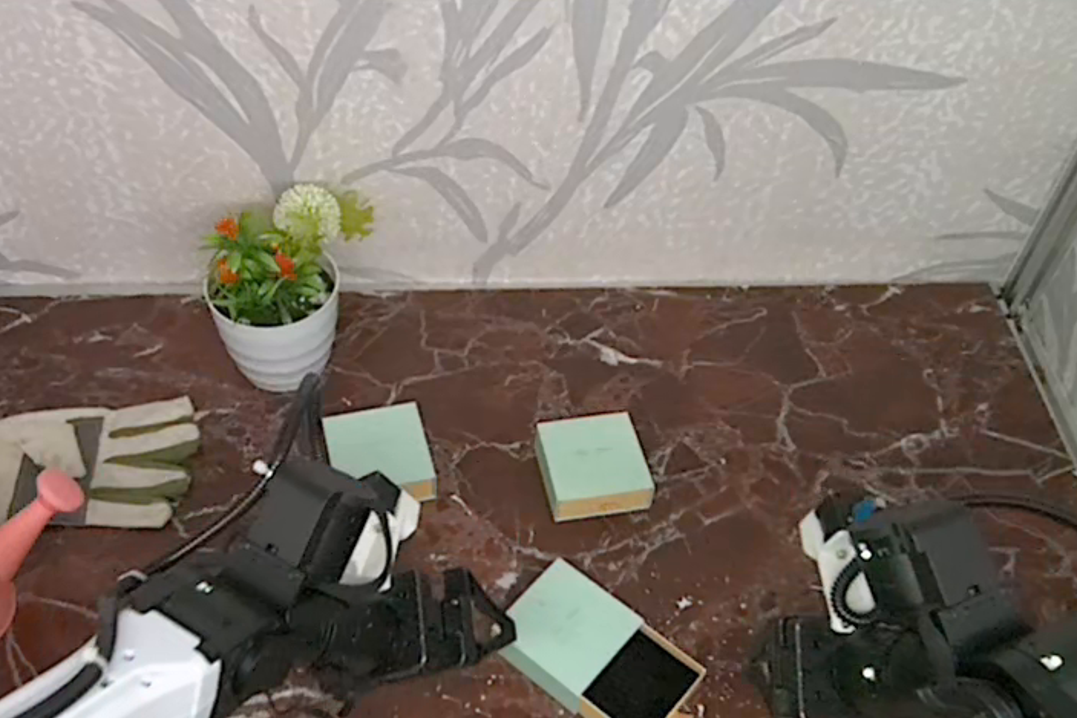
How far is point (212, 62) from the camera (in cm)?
105.7
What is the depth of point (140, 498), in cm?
105.3
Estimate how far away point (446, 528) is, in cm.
104.0
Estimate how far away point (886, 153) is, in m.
1.148
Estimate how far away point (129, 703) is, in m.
0.543
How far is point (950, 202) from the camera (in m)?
1.197
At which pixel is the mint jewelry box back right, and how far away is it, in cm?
(595, 467), 105.5 cm
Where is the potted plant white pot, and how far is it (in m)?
(296, 354), 1.100 m
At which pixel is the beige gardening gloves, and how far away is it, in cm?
(130, 463), 108.4 cm
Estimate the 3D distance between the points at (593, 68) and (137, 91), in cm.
43.6
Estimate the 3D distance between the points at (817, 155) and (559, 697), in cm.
61.3
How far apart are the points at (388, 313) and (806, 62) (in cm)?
48.8
